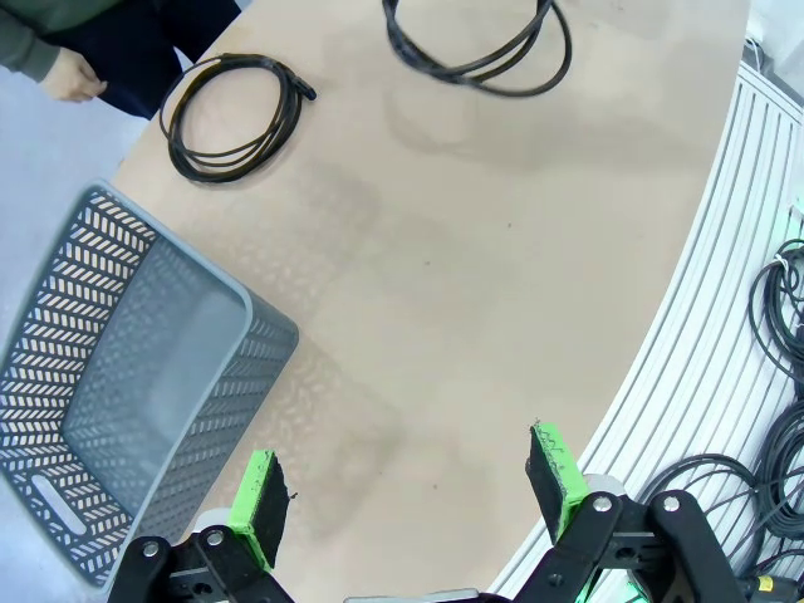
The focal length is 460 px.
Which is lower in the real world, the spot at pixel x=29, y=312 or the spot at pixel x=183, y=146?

spot at pixel x=183, y=146

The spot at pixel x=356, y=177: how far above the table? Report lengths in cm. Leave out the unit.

0.0

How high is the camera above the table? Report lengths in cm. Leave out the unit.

40.0

